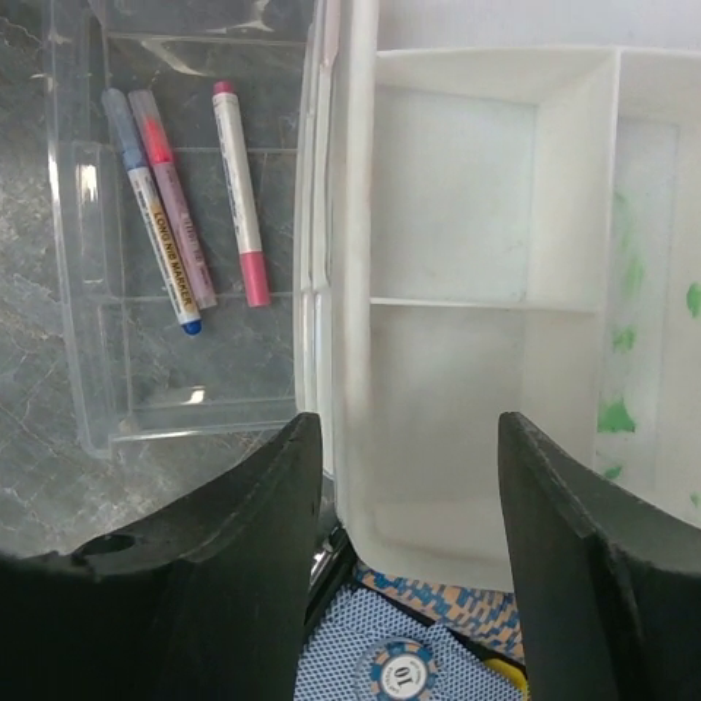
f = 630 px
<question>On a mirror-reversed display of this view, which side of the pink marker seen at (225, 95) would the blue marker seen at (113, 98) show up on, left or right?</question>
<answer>right</answer>
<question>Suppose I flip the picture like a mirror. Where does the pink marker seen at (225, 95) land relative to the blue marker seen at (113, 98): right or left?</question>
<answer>left</answer>
